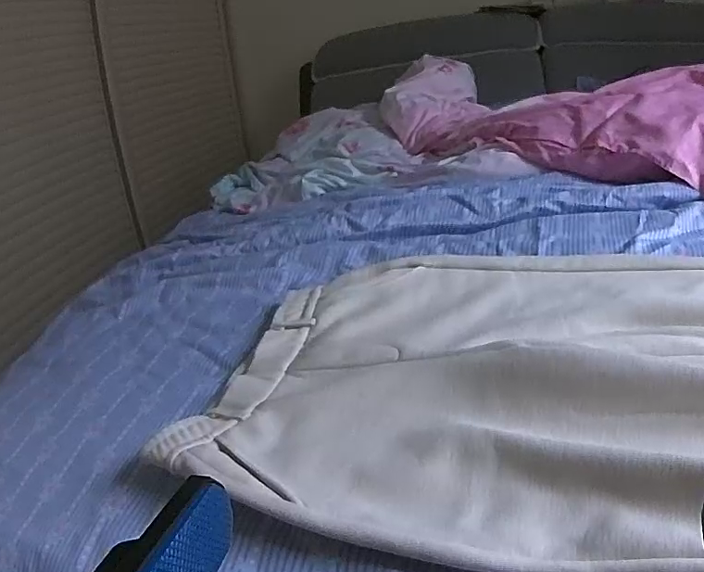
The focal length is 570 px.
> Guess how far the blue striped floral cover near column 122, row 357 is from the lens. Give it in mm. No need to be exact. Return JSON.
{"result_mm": 685}
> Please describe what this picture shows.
A pair of off-white trousers is laid out on a bed with rumpled bedding, and part of a blue and black gripper is visible at the lower edge.
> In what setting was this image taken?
The setting appears to be a bedroom.
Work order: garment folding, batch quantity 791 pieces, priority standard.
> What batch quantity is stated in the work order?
791 pieces
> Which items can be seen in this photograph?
Off-white trousers, a blue sheet, pink and pale patterned bedding, a grey headboard, ridged panels and a blue and black gripper tip are visible.
